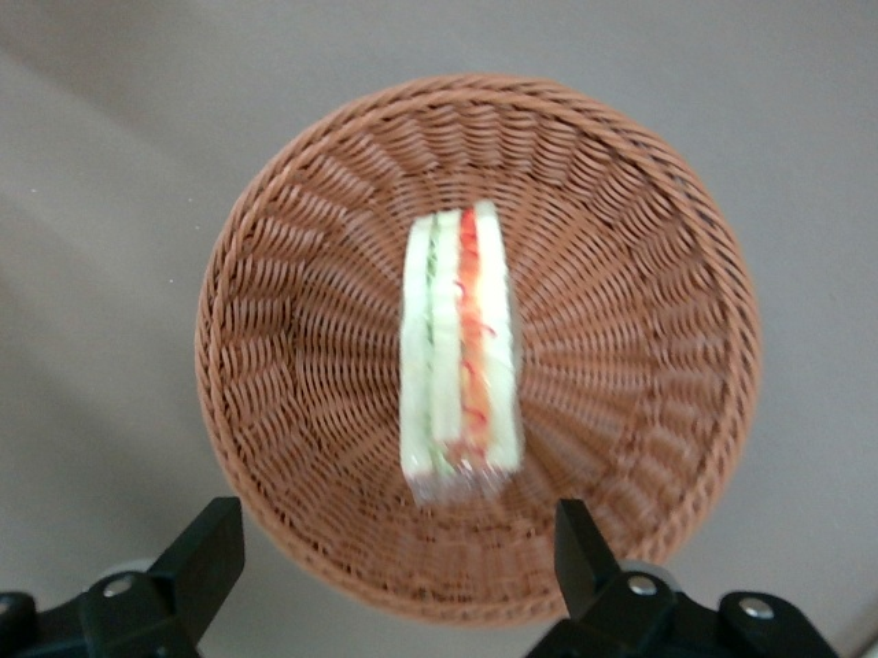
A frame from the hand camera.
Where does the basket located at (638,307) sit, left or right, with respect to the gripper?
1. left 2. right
2
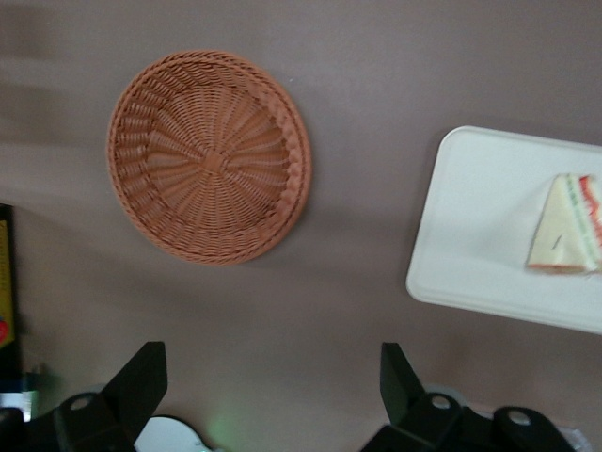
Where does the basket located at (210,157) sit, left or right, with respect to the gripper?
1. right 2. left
2
